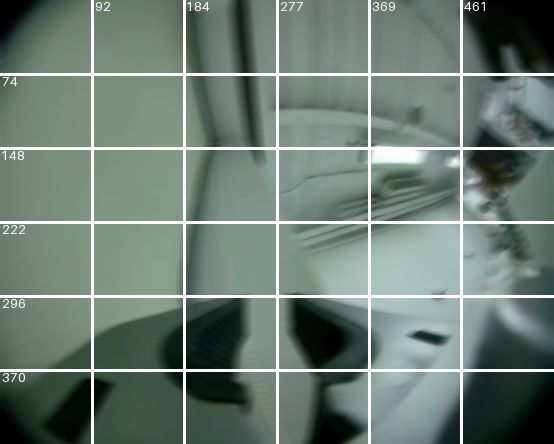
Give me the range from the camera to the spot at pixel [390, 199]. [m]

2.00

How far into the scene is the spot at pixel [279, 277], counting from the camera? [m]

0.23

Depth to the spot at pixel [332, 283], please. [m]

1.79

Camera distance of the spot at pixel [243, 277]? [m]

0.23

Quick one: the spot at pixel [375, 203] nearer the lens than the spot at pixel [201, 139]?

no

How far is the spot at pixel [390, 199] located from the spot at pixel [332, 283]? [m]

1.66

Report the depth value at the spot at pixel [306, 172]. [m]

1.56

